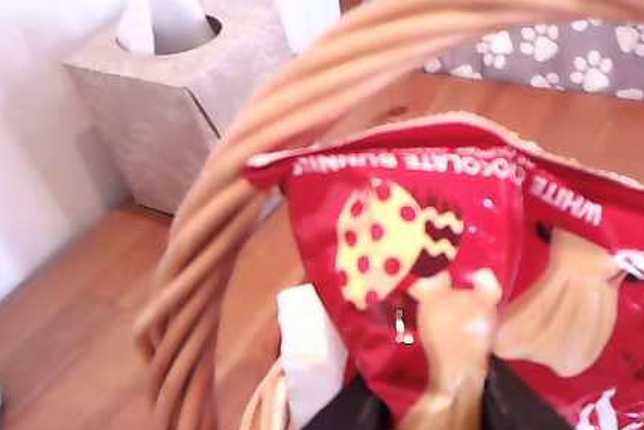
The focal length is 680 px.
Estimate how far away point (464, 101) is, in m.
0.57
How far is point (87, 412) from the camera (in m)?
0.39
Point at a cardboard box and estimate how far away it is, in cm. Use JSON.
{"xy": [161, 111], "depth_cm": 42.4}
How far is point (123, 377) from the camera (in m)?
0.40
